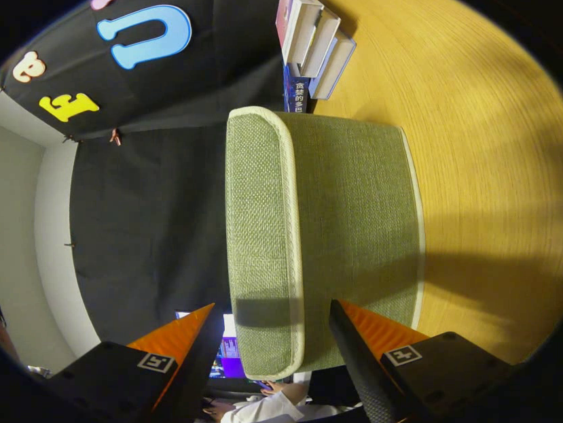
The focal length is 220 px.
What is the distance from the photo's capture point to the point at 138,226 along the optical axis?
3.364 ft

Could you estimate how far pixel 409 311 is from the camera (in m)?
0.178

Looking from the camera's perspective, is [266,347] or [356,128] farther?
[356,128]

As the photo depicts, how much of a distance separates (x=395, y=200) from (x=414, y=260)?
2.72 inches

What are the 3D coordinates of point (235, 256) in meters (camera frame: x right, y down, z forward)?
(-0.033, 0.037, 0.156)

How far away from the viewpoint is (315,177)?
17.7 cm

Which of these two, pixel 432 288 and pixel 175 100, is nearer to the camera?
pixel 432 288

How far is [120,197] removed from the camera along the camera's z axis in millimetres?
1033

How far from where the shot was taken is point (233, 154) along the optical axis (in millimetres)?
163

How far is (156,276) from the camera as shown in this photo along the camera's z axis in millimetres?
1013

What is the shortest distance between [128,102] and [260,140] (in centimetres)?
111.4

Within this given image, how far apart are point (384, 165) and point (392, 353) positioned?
0.175 m

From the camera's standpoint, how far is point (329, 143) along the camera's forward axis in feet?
0.598

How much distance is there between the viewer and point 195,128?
1030 millimetres

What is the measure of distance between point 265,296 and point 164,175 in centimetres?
110.1

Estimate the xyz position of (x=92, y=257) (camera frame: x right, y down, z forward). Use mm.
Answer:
(-1205, 330, 1008)

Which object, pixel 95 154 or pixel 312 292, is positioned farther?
pixel 95 154
